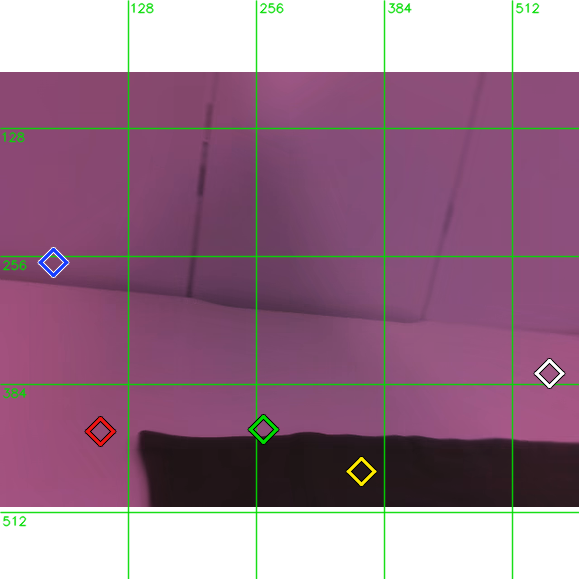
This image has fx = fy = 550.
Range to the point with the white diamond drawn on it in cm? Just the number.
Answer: 77.5
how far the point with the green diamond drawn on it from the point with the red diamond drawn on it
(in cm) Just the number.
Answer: 13.9
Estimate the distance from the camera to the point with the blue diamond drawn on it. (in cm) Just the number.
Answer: 75.0
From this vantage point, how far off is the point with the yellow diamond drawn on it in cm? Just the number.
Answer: 46.5
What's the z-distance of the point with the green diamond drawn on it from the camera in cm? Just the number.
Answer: 50.1
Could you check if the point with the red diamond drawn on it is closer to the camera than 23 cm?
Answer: no
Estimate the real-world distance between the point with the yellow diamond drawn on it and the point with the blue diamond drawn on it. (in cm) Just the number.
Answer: 50.9
